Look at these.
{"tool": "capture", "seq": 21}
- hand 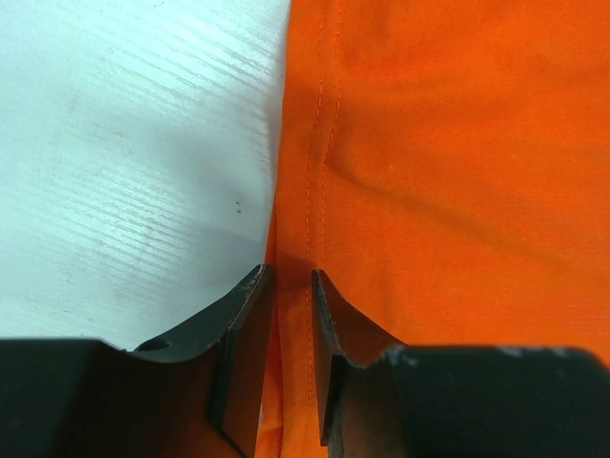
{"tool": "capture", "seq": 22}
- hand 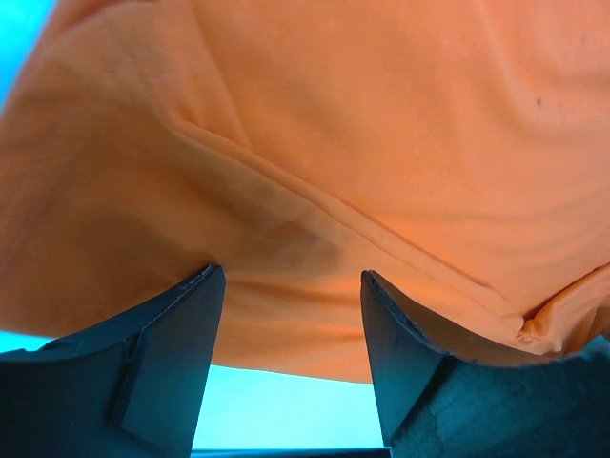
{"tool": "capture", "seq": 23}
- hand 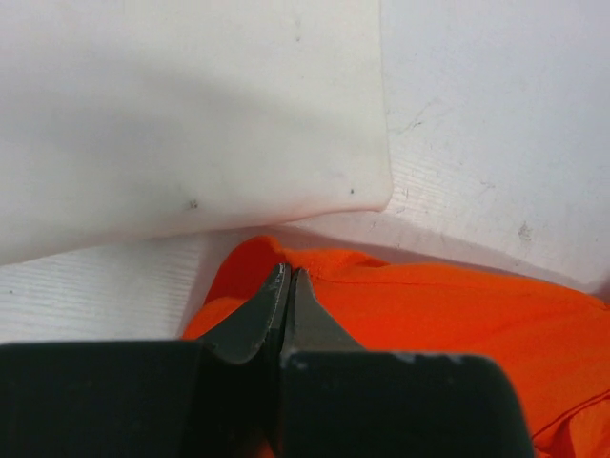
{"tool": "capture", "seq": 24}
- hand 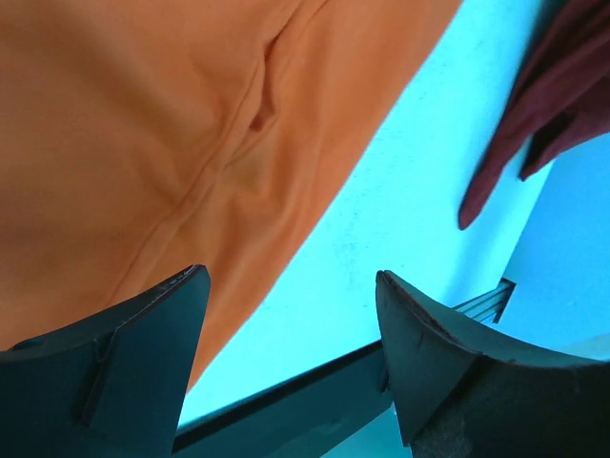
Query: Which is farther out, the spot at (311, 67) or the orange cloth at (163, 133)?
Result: spot at (311, 67)
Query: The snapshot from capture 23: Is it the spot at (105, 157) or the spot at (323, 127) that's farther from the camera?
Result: spot at (323, 127)
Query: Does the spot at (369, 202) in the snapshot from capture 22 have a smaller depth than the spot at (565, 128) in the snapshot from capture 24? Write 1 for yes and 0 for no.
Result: 1
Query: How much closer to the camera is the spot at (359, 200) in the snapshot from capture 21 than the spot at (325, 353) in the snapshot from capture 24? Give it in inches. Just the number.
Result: 7.6
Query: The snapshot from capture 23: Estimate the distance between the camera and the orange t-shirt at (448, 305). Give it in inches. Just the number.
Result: 11.5
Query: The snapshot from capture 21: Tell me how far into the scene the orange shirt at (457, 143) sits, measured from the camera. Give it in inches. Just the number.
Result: 5.9
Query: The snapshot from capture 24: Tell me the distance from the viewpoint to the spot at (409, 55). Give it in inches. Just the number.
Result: 9.4
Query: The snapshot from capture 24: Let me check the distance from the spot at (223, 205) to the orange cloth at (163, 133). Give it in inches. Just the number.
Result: 1.9
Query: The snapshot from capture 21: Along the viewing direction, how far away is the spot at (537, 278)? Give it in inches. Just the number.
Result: 7.0
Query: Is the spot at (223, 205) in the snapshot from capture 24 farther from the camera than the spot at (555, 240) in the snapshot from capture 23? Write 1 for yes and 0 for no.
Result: 0
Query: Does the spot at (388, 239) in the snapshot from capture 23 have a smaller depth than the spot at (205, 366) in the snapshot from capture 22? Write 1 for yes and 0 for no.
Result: 0
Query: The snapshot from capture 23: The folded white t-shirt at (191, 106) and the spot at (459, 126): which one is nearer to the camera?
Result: folded white t-shirt at (191, 106)
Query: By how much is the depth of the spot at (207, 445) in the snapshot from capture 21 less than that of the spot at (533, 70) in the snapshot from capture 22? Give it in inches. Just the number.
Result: 4.6
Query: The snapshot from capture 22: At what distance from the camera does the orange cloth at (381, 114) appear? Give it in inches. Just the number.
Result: 6.0
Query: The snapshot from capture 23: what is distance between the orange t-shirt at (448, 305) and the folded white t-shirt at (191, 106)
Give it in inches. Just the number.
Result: 9.5
